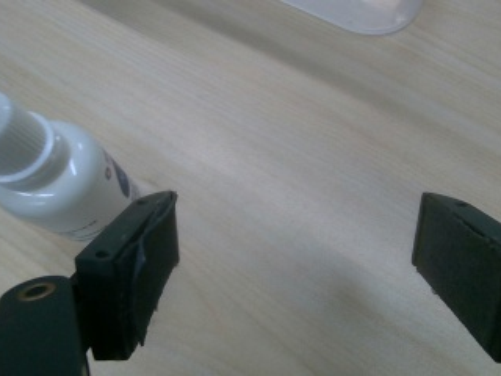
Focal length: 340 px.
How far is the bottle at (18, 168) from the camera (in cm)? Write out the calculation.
True span ~ 2.6 cm
Edge pixels: (3, 205), (42, 116)
Apparent span = sqrt((42 - 3)**2 + (205 - 116)**2) = 97 px
Distance from the camera = focal length * true span / apparent span = 340 * 2.6 / 97 = 9.1 cm
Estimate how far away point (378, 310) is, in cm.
13.0
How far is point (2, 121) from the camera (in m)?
0.073
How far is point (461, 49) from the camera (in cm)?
17.6
